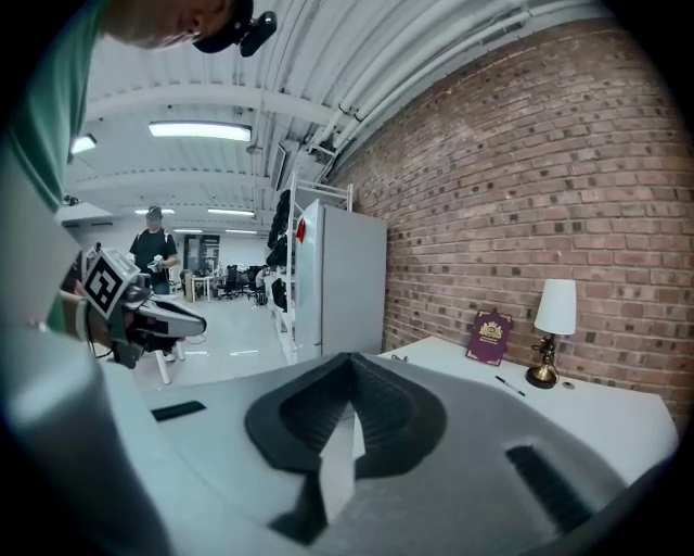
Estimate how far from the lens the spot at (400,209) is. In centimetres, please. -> I'd estimate 114.5 centimetres.
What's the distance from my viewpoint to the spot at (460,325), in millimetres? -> 747 millimetres.
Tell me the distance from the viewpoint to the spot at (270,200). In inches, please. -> Roughly 141.8 inches from the viewpoint.
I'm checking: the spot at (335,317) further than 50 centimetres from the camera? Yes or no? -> Yes.
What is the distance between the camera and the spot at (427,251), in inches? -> It's roughly 37.4 inches from the lens.
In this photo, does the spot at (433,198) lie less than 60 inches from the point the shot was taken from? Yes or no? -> Yes.
